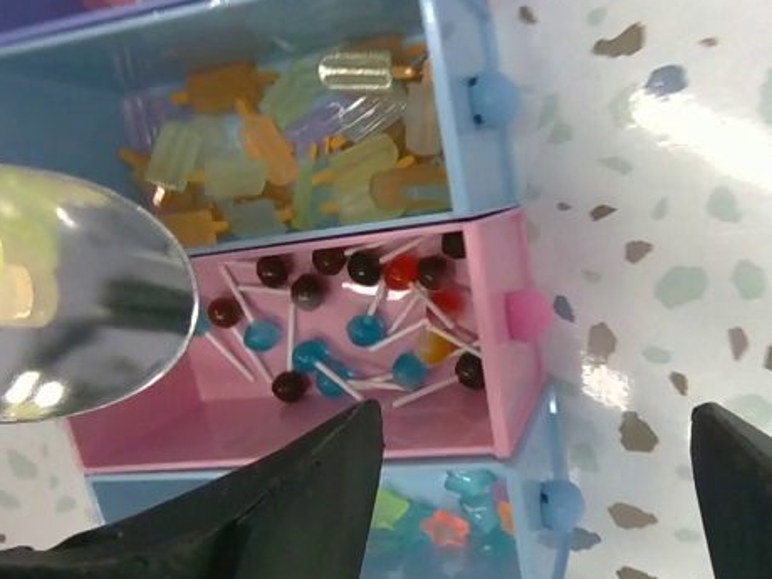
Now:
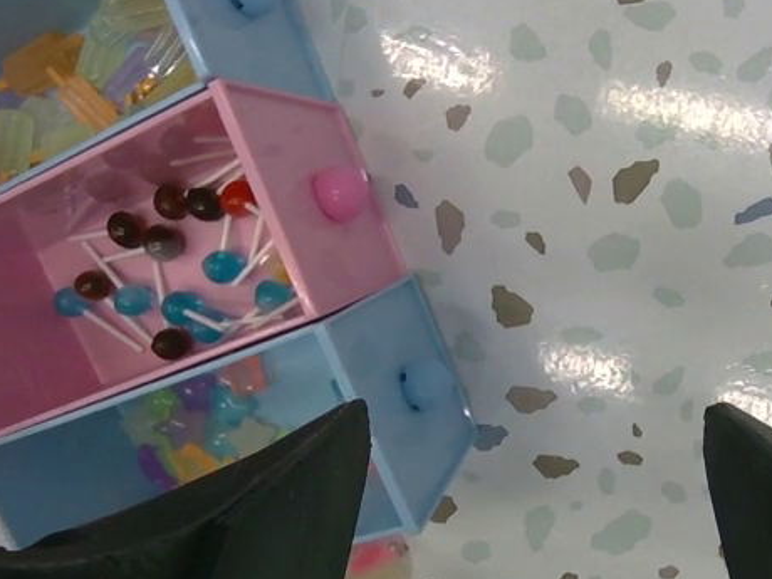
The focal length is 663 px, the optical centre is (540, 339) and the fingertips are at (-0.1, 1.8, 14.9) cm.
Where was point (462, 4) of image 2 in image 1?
[672, 150]
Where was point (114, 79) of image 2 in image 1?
[299, 124]
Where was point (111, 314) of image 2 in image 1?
[235, 344]
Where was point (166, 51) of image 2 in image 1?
[363, 114]
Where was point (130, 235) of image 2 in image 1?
[277, 278]
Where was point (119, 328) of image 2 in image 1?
[240, 358]
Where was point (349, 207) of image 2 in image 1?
[533, 331]
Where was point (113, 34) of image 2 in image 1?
[311, 85]
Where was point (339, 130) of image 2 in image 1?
[521, 236]
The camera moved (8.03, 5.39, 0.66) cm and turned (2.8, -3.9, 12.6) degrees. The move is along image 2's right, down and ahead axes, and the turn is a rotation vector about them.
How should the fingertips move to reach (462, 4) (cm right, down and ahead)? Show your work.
Match in image 1: (672, 150)
Lens distortion: small
Corrected for the turn = (672, 150) rotated by (-2.8, 3.9, -12.6) degrees = (676, 153)
Parallax in x = 676 − 462 = 214 px
Pixels from centre = 676 − 540 = 136 px
Depth = (focal length × move right − pixels from centre × move ahead) / parallax = (663 × 8.03 − 136 × 0.66) / 214 = (5323.89 − 89.76) / 214 = 5234.13 / 214 = 24.5 cm
Right of the camera ≈ -2.9 cm
Down from the camera ≈ -12.6 cm
From the fingertips = (right, down, depth) − fingertips = (-2.9, -12.6, 24.5) − (-0.1, 1.8, 14.9) = (-2.8, -14.4, 9.6) cm
Would the fingertips close on that exact spot? no
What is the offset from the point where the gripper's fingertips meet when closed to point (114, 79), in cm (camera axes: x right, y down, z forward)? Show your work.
Match in image 1: (299, 124)
Lens distortion: small
Corrected for the turn = (299, 124) rotated by (-2.8, 3.9, -12.6) degrees = (315, 214)
Parallax in x = 315 − 114 = 201 px
Pixels from centre = 315 − 540 = -225 px
Depth = (focal length × move right − pixels from centre × move ahead) / parallax = (663 × 8.03 − (-225) × 0.66) / 201 = (5323.89 − (-148.5)) / 201 = 5472.39 / 201 = 27.2 cm
Right of the camera ≈ -17.7 cm
Down from the camera ≈ -10.8 cm
From the fingertips = (right, down, depth) − fingertips = (-17.7, -10.8, 27.2) − (-0.1, 1.8, 14.9) = (-17.6, -12.6, 12.3) cm
Would the fingertips close on that exact spot? no
